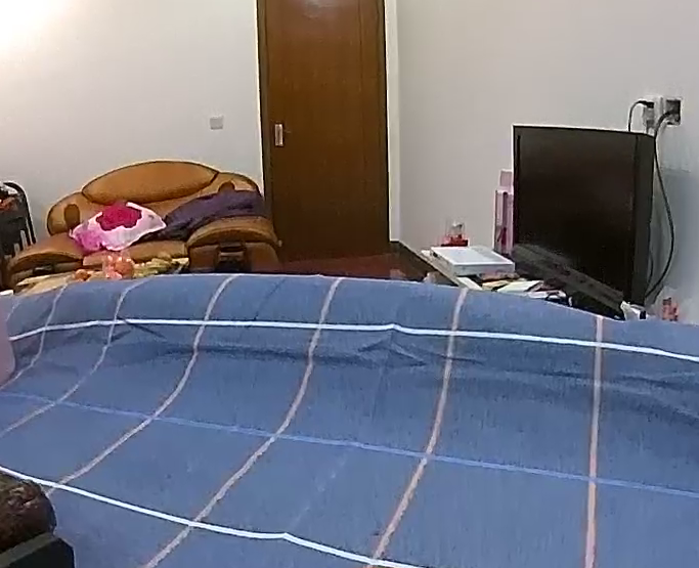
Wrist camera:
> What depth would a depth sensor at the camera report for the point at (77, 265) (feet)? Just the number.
10.7
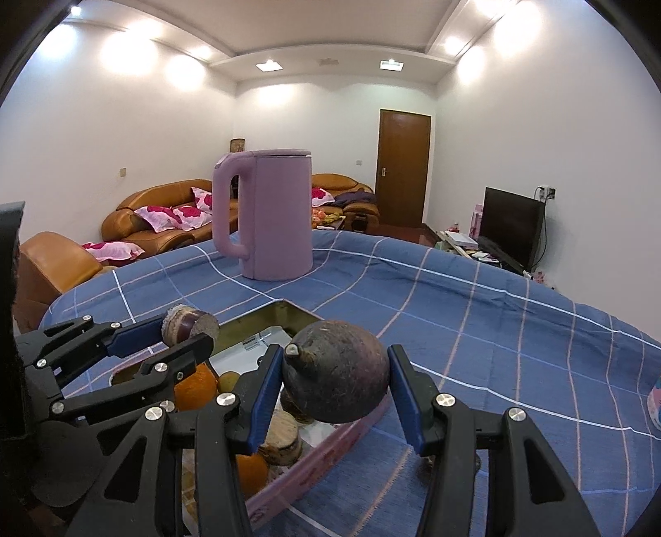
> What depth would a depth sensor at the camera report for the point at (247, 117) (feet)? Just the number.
12.0
